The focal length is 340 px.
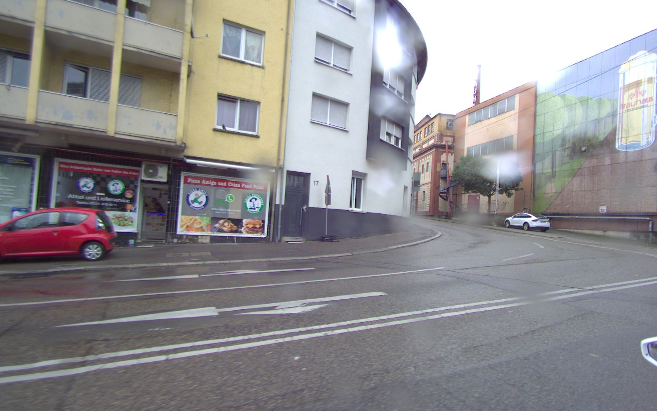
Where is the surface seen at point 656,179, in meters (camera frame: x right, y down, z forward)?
(28.18, -2.38, 29.14)

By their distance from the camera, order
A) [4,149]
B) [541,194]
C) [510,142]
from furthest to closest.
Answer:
[510,142]
[541,194]
[4,149]

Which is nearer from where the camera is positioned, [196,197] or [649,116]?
[196,197]

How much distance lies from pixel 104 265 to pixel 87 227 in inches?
55.6

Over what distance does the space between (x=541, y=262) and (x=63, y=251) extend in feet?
44.9

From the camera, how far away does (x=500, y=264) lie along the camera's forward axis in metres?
9.58

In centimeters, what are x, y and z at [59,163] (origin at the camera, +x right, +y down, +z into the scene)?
(-957, -152, 1189)

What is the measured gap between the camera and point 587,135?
3491cm

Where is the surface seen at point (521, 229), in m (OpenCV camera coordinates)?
(16.83, 1.83, 29.72)

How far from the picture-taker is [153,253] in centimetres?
1075

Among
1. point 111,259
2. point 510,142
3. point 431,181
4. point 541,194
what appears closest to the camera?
point 111,259

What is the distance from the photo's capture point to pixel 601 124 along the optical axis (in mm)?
33688

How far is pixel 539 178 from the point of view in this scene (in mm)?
40222

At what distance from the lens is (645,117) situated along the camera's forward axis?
99.1 ft

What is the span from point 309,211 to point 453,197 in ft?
146

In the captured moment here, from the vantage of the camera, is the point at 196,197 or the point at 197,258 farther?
the point at 196,197

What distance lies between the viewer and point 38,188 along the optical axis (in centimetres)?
1161

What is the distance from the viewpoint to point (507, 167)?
39.2 m

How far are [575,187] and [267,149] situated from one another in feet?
118

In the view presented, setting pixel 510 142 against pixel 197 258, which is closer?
pixel 197 258

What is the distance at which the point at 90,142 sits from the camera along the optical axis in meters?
11.9

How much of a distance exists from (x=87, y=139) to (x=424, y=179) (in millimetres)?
52863

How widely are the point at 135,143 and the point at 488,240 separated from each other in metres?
16.1
